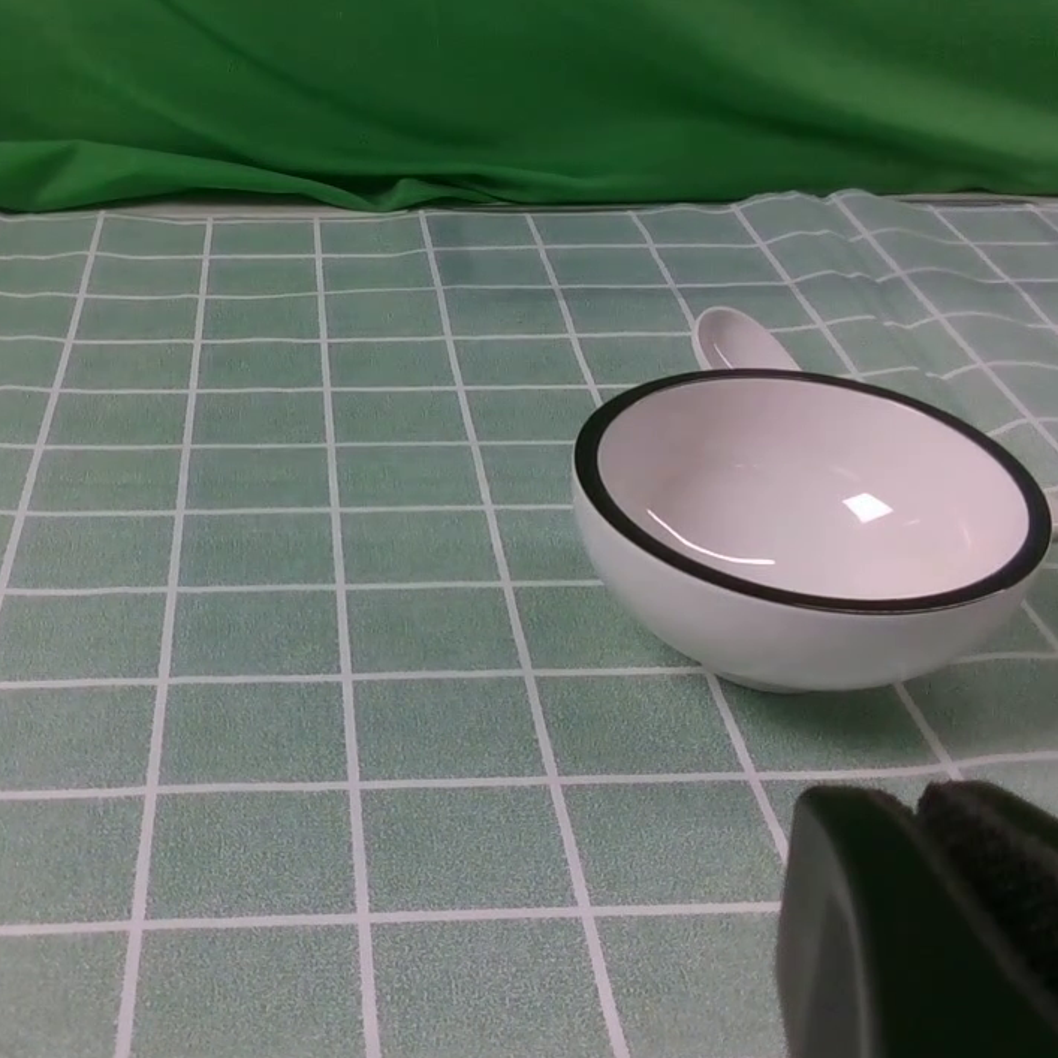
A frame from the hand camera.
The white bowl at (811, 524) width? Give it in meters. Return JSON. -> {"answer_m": 0.111}
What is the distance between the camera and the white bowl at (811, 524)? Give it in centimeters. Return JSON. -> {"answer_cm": 36.5}
